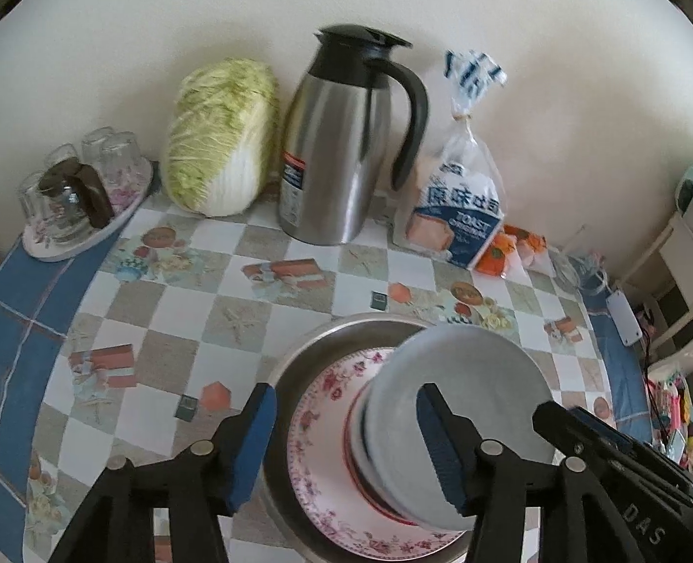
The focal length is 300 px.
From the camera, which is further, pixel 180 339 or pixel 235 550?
pixel 180 339

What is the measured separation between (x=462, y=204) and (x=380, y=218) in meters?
0.15

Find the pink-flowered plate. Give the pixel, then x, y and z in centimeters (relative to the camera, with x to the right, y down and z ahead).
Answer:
(326,447), at (-1.6, 13.4, 21.9)

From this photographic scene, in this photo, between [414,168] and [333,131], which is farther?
[414,168]

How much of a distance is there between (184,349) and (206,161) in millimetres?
208

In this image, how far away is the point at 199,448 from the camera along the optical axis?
0.212ft

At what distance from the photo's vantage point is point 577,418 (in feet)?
0.35

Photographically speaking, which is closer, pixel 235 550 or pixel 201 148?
pixel 235 550

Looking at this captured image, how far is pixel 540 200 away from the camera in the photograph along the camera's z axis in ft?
1.59

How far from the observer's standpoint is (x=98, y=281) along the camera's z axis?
0.959 ft

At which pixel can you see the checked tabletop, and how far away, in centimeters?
(158, 319), 28.6 centimeters

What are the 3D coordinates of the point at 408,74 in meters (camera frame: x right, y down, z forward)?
(0.058, -0.199, 0.234)

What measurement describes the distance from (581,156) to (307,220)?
19.87 inches

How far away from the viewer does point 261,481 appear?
0.16 metres

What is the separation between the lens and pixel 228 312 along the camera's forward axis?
0.31 meters

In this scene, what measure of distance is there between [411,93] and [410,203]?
159 millimetres

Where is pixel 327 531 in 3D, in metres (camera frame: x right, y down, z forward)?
(-0.012, 0.168, 0.152)

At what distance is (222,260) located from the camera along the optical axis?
35.3 centimetres

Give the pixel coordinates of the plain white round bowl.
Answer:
(464,408)

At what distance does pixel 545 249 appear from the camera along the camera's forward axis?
1.530 ft
